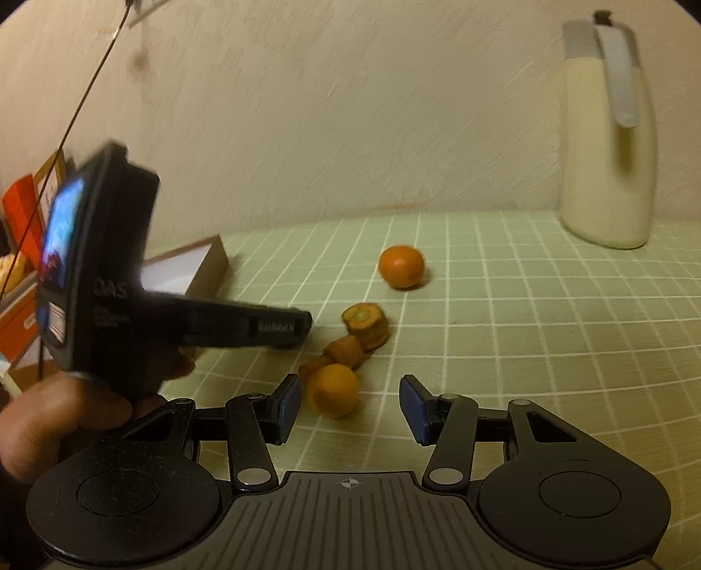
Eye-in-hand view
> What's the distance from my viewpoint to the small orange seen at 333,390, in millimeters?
approx. 187 mm
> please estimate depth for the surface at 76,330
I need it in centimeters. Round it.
approx. 8 cm
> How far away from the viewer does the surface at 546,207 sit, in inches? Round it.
approx. 16 in
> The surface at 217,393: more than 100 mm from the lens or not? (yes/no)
yes
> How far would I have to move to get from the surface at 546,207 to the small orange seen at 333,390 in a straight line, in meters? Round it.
approx. 0.42 m
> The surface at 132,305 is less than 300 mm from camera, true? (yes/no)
yes
